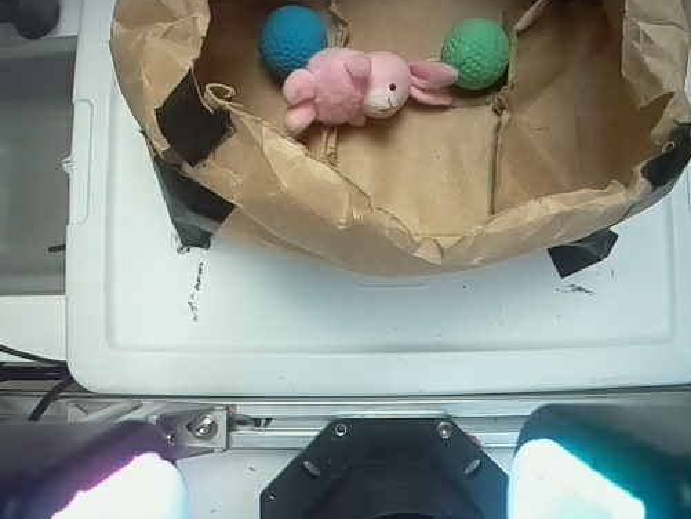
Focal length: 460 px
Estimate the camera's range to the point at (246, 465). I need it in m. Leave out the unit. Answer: 0.267
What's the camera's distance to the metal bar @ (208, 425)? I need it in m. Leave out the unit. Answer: 0.266
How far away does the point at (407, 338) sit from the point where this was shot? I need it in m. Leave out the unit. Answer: 0.274
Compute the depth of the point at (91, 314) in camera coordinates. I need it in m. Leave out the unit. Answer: 0.273
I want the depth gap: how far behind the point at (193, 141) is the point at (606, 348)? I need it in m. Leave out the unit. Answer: 0.104
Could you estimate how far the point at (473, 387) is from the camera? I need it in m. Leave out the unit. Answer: 0.270
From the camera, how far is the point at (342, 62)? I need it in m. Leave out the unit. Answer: 0.249
